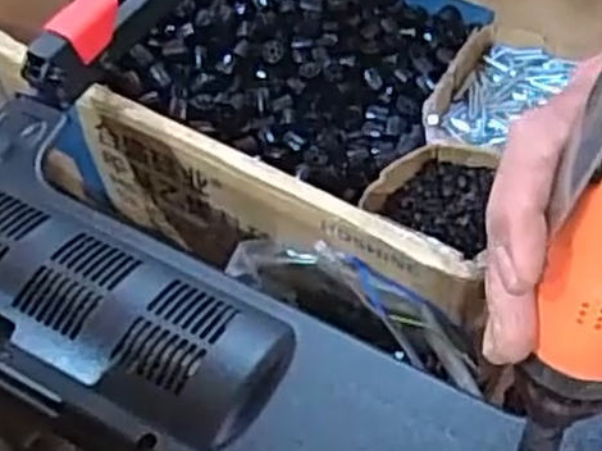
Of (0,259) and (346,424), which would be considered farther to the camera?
(0,259)

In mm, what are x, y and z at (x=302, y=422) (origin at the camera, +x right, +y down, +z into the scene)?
(1, 102, 505)

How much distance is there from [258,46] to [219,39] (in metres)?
0.036

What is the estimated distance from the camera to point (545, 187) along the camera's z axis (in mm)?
302

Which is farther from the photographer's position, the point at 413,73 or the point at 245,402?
the point at 413,73

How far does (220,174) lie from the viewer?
27.56 inches

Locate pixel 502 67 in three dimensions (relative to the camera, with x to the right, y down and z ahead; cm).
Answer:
(19.2, -15.1, 89.1)

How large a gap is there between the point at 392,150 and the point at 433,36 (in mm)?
155

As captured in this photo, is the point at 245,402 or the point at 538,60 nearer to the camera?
the point at 245,402

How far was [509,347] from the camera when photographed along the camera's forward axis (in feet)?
1.088

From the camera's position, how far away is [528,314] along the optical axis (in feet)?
1.072

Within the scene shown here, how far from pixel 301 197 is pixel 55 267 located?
18.4 centimetres

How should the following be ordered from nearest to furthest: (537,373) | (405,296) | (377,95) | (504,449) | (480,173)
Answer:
1. (537,373)
2. (504,449)
3. (405,296)
4. (480,173)
5. (377,95)

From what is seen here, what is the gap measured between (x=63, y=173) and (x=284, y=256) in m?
0.293

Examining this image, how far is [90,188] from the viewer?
0.852m

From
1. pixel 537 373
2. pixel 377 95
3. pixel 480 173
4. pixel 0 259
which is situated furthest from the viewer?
pixel 377 95

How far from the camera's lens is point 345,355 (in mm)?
527

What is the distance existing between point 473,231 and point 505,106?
0.501 feet

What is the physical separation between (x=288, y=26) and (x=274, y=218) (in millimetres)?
287

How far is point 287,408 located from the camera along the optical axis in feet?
1.672

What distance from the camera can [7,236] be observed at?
57.5cm

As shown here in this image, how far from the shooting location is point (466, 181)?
2.616ft

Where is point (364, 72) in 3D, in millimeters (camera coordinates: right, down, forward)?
(60, -146, 898)
